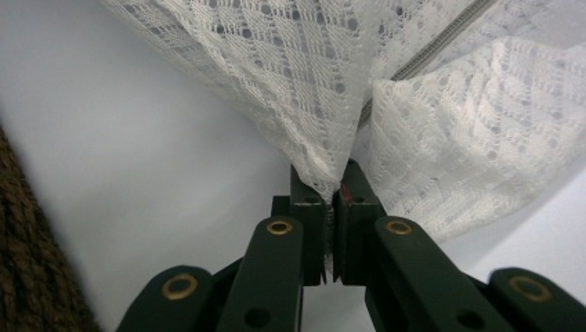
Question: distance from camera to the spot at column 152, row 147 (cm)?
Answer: 11.8cm

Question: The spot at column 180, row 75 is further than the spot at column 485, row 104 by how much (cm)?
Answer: 2.2cm

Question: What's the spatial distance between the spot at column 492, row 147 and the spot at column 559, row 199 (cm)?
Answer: 4.2cm

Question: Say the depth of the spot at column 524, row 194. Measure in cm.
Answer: 10.0cm

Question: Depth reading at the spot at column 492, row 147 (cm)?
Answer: 9.7cm

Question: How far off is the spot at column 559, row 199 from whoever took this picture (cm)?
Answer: 11.2cm

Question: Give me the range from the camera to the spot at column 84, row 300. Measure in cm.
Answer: 10.5cm

